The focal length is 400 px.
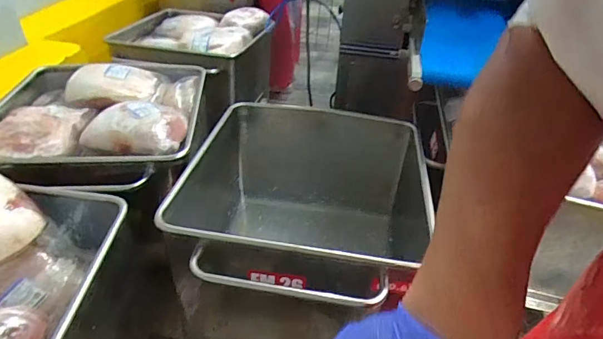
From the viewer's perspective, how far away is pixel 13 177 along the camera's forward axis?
1.013 metres

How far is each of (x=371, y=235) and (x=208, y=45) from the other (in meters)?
1.065

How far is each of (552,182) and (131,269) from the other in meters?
1.327

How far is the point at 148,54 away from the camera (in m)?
1.777

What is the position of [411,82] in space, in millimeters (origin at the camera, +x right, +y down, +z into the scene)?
(296, -235, 1089)

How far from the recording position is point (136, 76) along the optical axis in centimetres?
150.1

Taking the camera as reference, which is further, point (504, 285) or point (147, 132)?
point (147, 132)

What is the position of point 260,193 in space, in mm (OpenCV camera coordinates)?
(-159, 93, 1554)

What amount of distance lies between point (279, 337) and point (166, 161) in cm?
61.2

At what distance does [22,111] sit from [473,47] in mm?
1449

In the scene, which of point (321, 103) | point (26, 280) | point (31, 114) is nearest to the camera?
point (26, 280)

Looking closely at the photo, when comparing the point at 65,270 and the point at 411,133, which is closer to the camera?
the point at 65,270

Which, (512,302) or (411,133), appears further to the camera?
(411,133)

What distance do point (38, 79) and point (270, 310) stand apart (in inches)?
47.76

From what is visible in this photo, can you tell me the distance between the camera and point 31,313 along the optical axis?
0.735 meters

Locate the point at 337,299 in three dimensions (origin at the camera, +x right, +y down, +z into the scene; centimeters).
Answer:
(7.4, 26.7, 83.1)

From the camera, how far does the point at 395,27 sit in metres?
1.408

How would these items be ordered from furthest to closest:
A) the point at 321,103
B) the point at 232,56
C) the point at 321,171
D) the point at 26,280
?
the point at 321,103
the point at 232,56
the point at 321,171
the point at 26,280

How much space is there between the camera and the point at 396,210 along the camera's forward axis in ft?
4.702

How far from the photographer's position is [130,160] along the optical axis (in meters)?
1.122

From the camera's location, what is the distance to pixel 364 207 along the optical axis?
1.559 metres

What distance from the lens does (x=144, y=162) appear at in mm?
1127

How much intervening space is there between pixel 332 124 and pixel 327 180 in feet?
0.818
